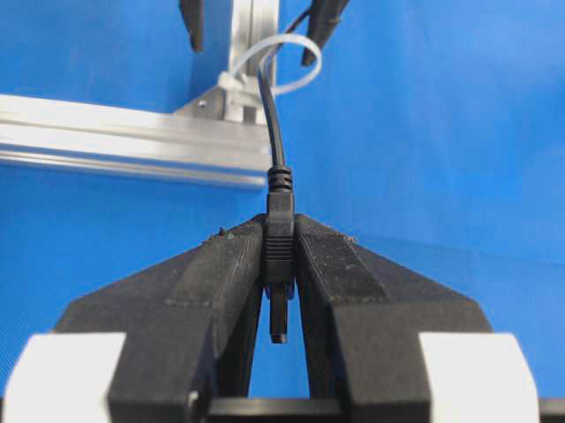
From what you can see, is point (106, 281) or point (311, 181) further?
point (311, 181)

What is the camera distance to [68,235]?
1.020ft

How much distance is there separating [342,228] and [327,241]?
227 mm

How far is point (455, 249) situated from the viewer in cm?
35.3

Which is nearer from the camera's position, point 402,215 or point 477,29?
point 402,215

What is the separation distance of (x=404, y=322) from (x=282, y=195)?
87 mm

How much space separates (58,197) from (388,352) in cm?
28.7

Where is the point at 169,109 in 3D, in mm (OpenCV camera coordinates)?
(-65, -62, 353)

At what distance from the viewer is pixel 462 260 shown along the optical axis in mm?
350

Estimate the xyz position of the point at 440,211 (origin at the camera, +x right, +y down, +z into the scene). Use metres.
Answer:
(0.108, 0.003, 0.361)

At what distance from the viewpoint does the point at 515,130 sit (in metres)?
0.399

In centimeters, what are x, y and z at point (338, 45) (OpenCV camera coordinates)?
(4.7, -11.6, 39.9)

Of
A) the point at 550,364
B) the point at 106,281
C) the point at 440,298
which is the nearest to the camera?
the point at 440,298

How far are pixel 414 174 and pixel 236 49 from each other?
0.140 m

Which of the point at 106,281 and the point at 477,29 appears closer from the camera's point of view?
the point at 106,281

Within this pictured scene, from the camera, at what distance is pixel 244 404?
0.069 metres

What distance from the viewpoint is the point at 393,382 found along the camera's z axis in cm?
6.2

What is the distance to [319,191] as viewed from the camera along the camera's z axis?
35.1 cm

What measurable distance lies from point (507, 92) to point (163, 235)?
0.271 metres

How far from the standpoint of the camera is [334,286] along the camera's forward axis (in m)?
0.085

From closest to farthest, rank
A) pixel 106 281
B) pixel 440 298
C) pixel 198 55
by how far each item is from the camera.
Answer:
pixel 440 298 → pixel 106 281 → pixel 198 55

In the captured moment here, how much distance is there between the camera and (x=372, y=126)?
378 millimetres
